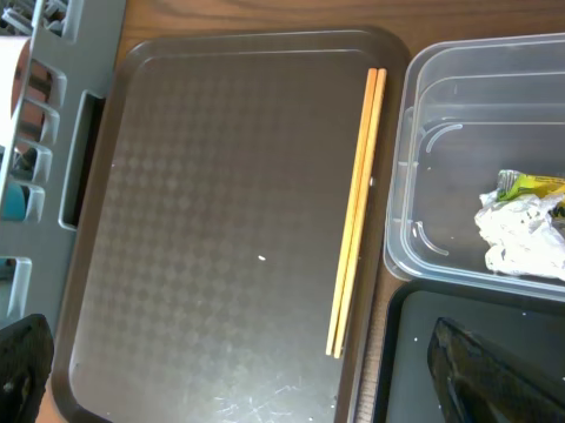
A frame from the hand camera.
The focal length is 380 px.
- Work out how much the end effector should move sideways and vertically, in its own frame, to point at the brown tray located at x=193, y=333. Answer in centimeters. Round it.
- Left by 4 cm, down by 18 cm
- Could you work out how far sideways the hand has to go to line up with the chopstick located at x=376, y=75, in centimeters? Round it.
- Right by 12 cm
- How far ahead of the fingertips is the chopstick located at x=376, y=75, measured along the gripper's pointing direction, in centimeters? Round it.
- ~27 cm
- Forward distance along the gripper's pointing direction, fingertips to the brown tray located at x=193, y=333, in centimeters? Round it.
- ~20 cm
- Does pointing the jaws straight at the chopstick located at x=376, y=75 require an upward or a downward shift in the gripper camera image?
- Up
